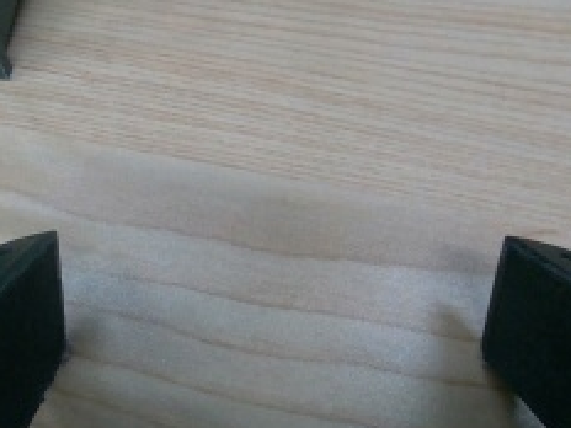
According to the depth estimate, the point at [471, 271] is 0.113 m from the camera.
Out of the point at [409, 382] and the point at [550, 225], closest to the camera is the point at [409, 382].
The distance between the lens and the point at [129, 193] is 0.114 m.
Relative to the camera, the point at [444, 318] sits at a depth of 0.108 m.
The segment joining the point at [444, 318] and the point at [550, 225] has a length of 0.034 m.
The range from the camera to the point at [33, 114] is 0.122 m.
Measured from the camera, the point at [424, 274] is 0.112 m away.
